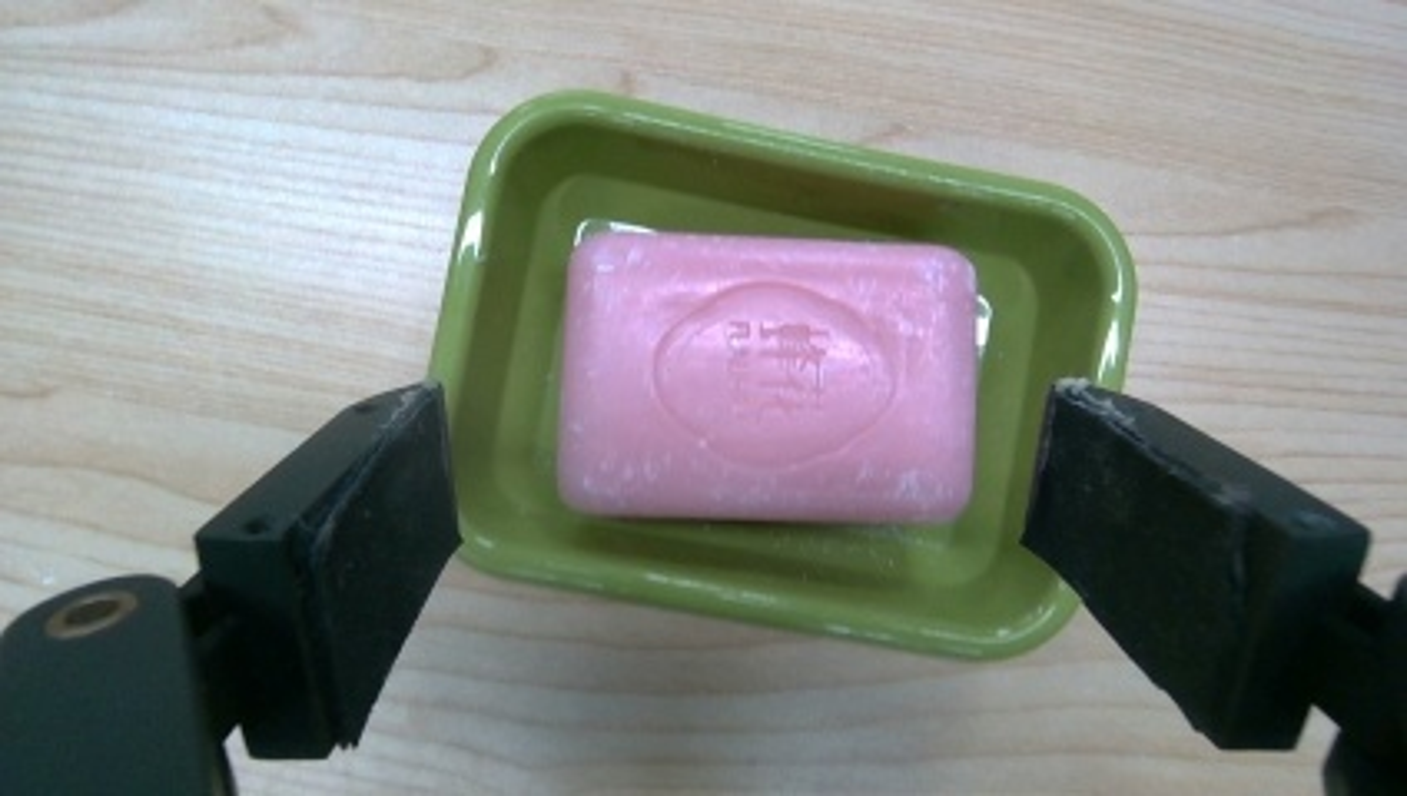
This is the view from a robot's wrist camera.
Find the soap and give the pixel. Not visible? Then just say "missing".
(764, 379)
